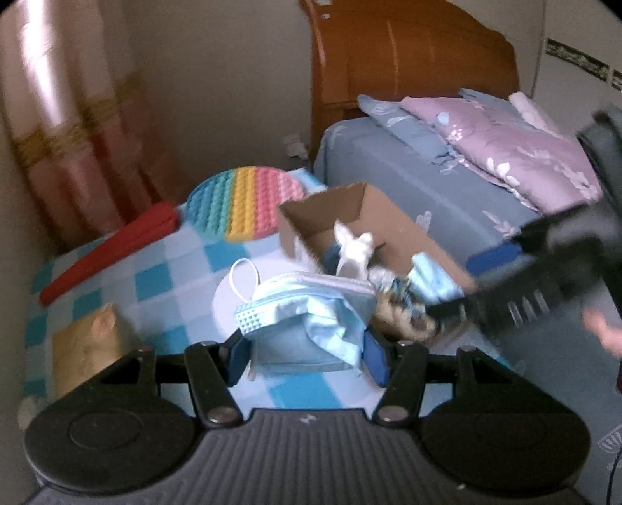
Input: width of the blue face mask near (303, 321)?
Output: Around 6.0 centimetres across.
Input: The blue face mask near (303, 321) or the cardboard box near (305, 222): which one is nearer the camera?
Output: That's the blue face mask.
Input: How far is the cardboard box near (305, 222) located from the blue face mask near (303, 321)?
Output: ~25.1 centimetres
